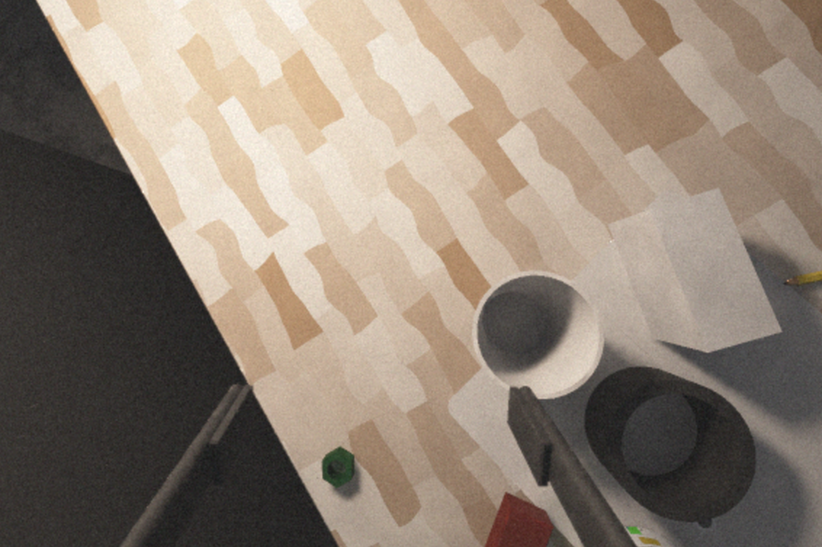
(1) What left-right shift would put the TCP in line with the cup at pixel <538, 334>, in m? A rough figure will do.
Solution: From here, 0.13 m to the right.
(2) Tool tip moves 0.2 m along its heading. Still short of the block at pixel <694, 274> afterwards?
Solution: nope
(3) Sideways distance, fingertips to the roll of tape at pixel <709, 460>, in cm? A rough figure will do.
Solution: From here, 24 cm to the right.
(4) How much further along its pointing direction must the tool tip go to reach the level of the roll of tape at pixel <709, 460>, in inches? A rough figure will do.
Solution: 6 in forward.
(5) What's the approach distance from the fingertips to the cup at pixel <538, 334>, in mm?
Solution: 218 mm.
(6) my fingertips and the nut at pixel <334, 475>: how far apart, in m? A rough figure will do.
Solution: Roughly 0.29 m.
